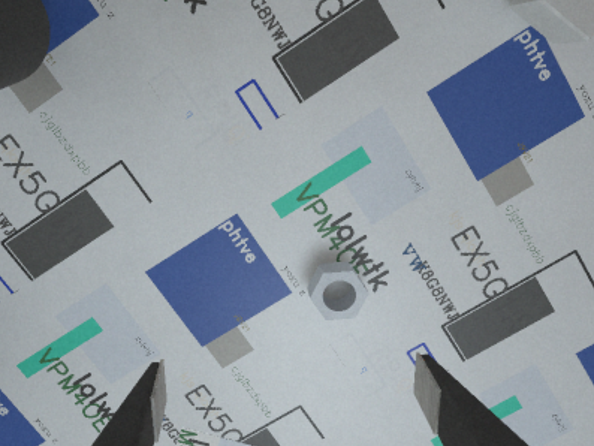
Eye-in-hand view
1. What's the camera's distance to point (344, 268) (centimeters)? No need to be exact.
Around 27 cm
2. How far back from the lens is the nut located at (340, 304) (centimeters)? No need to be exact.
Around 28 cm
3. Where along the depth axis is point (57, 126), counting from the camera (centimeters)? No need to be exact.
Around 25 cm
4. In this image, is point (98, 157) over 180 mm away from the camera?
Yes
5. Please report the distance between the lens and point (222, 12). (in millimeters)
Around 238 mm
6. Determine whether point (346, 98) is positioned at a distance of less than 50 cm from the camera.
Yes
